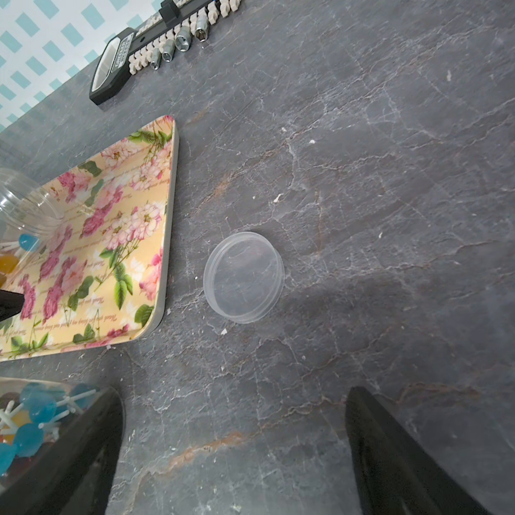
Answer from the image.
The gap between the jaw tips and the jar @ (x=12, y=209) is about 21.2 centimeters.
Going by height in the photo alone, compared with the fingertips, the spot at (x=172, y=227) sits higher.
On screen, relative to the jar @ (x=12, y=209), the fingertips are lower.
